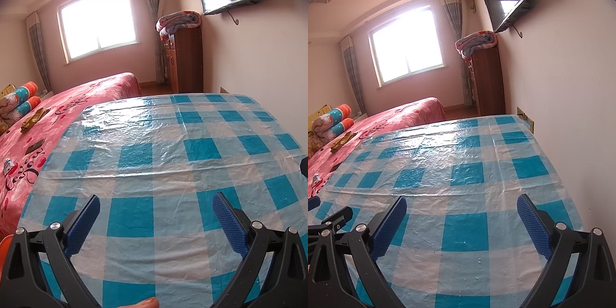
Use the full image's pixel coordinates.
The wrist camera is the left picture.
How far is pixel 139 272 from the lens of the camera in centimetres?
11.3

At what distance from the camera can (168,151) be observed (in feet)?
0.801

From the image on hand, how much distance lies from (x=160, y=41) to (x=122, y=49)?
667 millimetres

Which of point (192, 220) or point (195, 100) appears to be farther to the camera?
point (195, 100)

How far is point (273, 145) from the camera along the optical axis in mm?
225

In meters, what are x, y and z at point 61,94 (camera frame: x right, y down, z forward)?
(-1.148, -0.737, 1.431)

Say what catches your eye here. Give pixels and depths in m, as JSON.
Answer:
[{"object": "pink bed", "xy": [39, 133], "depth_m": 0.667}, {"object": "checked table cover", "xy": [170, 152], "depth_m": 0.241}]

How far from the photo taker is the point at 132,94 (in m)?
1.281

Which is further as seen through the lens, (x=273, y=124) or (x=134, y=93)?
(x=134, y=93)

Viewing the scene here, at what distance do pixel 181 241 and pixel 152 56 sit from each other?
2.682 m

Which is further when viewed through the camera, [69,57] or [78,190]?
[69,57]

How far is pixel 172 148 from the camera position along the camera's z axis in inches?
9.70

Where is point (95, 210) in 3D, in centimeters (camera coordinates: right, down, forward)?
(-4.6, 4.3, 10.0)

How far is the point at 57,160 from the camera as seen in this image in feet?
0.839

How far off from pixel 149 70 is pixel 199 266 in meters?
2.725

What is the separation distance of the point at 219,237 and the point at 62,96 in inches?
68.20

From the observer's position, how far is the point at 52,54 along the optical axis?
5.949ft

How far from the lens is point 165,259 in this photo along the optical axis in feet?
0.399
